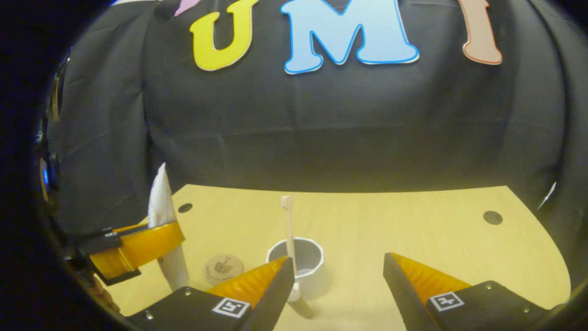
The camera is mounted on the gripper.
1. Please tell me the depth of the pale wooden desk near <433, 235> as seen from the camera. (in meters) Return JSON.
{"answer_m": 0.299}
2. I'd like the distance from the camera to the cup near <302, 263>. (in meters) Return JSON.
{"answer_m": 0.300}
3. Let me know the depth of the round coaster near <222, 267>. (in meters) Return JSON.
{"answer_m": 0.337}
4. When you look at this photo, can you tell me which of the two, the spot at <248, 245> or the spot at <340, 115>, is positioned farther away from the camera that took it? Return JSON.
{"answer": "spot at <340, 115>"}
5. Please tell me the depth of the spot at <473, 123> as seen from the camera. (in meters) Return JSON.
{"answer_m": 0.344}
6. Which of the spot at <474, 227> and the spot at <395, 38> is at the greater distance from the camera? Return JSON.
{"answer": "spot at <395, 38>"}
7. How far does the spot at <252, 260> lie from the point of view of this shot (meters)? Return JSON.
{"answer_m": 0.354}
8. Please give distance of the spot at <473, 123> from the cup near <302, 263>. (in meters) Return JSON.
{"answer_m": 0.543}
